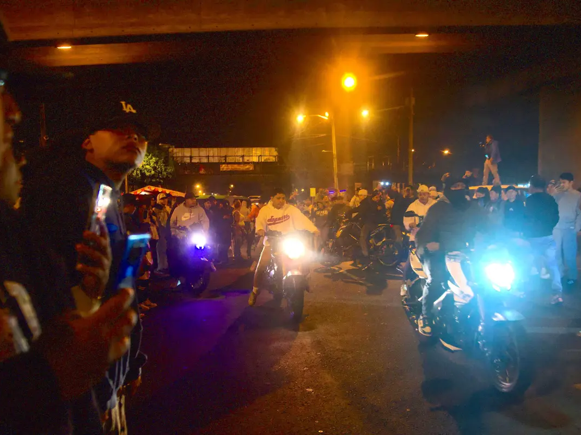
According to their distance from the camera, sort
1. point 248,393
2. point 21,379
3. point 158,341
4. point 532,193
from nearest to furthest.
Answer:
1. point 21,379
2. point 248,393
3. point 158,341
4. point 532,193

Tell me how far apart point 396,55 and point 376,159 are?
32445 mm

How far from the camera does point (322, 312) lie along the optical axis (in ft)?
24.1

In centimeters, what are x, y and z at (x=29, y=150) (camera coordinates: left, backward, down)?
(119, -192, -31)

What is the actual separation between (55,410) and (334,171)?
21988 mm

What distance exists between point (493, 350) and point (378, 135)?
145ft

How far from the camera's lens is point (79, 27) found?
12066 mm

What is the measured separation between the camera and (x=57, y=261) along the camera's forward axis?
1138 millimetres

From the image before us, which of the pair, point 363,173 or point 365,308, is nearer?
point 365,308

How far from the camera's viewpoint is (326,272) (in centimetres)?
1154

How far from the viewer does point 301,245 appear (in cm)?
718

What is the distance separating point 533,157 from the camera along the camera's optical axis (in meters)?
32.7

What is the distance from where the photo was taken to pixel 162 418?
380 cm

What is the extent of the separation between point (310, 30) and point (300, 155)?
42204 millimetres

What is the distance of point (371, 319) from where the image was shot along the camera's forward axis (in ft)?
22.6

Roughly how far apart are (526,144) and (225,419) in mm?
34143

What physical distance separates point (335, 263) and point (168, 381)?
8614mm

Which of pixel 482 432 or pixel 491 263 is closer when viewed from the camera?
pixel 482 432

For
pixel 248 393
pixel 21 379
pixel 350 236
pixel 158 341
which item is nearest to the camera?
pixel 21 379

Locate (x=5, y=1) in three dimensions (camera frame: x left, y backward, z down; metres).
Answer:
(7.78, -11.42, -5.88)

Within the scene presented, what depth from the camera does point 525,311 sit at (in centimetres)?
694

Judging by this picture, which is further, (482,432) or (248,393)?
(248,393)

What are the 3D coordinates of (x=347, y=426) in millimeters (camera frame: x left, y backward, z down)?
(-488, -3624, 1803)
